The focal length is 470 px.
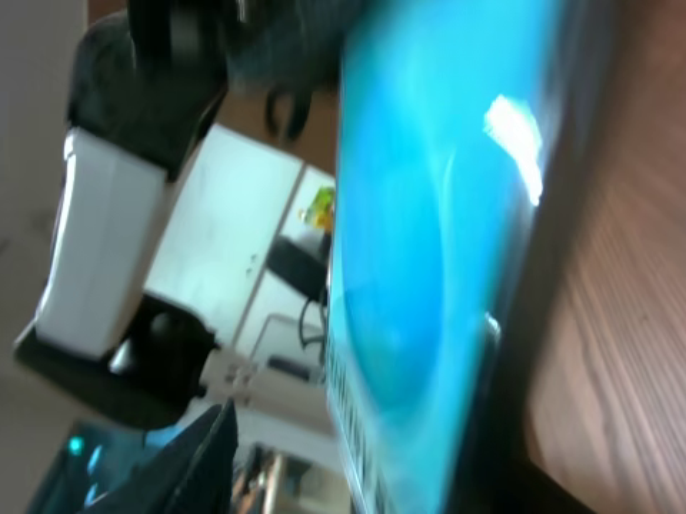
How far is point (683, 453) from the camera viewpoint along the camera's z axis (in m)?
0.341

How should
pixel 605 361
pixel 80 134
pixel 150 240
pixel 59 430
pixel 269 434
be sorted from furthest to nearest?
pixel 59 430 → pixel 605 361 → pixel 269 434 → pixel 150 240 → pixel 80 134

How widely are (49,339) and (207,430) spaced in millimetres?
326

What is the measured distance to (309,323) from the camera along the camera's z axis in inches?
126.05

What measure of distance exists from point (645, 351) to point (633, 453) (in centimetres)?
8.5

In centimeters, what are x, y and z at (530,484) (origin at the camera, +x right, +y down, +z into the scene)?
(2.5, 3.1, 6.2)

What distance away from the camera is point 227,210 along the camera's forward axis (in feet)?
9.132

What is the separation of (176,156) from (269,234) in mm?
2628

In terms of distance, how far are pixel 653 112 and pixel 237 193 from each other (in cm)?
243.5

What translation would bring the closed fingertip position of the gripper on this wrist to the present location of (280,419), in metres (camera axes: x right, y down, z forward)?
(-0.054, 0.107, 0.311)

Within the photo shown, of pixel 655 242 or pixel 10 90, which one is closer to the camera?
pixel 655 242

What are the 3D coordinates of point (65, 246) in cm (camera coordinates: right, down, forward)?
(-18.2, -0.7, 30.1)

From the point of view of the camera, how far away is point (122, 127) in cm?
26.2

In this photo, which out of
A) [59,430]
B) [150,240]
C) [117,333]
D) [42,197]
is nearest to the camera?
[150,240]

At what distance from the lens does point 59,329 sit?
0.338 meters

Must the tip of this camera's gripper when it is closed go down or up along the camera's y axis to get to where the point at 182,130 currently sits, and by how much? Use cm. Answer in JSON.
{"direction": "up", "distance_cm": 10.9}

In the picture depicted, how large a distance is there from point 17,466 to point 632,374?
4.509 m

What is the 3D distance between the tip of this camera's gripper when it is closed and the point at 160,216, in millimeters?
248

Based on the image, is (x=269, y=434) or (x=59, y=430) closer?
(x=269, y=434)

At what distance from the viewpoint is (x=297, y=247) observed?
8.908 feet

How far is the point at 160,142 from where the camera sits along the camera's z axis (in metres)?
0.271

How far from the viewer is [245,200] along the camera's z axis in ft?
9.002

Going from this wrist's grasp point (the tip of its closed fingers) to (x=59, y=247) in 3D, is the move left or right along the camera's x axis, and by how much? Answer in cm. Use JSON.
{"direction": "left", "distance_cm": 18.6}

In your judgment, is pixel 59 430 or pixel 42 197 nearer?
pixel 42 197

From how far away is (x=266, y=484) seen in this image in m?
1.578

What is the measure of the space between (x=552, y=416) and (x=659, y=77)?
37.9 centimetres

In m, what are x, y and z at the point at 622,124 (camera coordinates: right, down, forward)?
(0.318, -0.151, 0.524)
